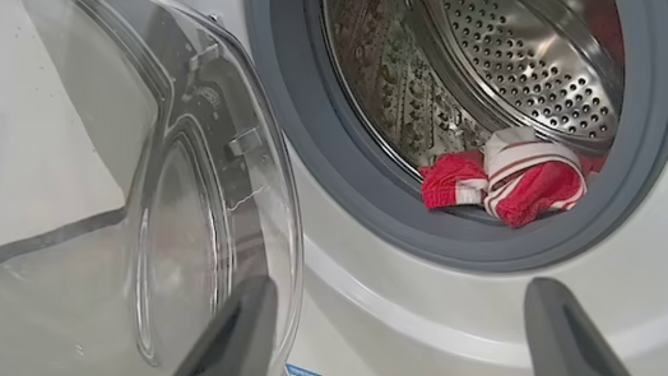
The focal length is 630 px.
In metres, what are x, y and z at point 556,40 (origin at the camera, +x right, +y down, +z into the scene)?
(0.235, -0.156, 0.642)

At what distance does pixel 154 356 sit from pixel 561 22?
0.520 meters

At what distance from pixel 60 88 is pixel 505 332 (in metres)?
0.344

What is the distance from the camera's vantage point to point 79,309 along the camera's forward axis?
0.283 metres

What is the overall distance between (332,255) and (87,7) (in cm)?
30.2

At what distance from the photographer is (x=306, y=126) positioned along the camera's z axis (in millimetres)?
497

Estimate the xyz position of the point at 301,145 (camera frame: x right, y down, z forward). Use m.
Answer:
(-0.025, -0.033, 0.498)

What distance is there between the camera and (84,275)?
287mm

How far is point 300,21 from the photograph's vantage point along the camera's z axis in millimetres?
490

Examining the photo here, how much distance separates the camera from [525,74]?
672 millimetres

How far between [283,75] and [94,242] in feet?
0.753

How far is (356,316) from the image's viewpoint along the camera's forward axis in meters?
0.549

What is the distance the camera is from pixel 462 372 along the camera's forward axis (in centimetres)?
49.6

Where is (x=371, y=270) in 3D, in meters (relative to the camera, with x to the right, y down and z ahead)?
(0.033, 0.071, 0.530)

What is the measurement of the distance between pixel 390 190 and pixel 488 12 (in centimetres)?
26.8

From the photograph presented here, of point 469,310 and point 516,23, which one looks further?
point 516,23

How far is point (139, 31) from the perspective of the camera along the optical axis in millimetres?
333

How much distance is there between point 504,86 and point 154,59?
0.448 m

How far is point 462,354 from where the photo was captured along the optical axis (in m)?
0.485
